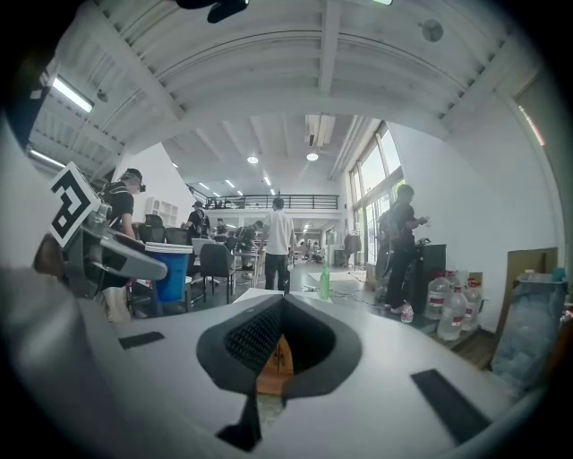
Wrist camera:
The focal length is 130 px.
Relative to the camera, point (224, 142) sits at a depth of 539cm.
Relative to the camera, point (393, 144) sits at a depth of 268cm.
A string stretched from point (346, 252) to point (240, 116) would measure 533cm.
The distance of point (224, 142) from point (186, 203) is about 338cm.
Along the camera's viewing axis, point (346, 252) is 509cm out.
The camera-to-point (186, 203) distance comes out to 428cm.
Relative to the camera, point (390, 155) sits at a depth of 289cm.
